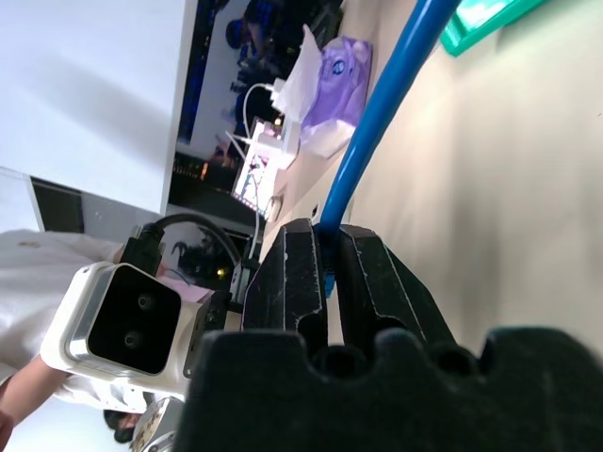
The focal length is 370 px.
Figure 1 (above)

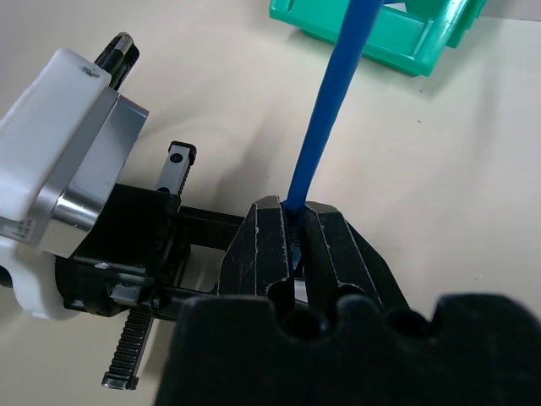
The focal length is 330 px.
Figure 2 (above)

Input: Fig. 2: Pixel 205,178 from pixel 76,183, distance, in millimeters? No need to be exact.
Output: 120 mm.
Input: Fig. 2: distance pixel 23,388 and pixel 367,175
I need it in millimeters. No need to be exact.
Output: 209 mm.
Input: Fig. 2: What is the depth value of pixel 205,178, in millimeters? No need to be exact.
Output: 207 mm.
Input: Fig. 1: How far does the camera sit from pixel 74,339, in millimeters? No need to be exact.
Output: 154 mm.
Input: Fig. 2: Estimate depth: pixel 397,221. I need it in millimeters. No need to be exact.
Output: 177 mm.
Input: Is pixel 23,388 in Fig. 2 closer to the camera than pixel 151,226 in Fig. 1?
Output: Yes.
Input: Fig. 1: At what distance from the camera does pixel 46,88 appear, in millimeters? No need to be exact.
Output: 990 mm.
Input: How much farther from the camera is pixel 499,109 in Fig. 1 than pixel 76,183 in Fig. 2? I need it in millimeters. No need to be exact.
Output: 122 mm.
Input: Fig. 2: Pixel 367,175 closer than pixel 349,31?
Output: No.
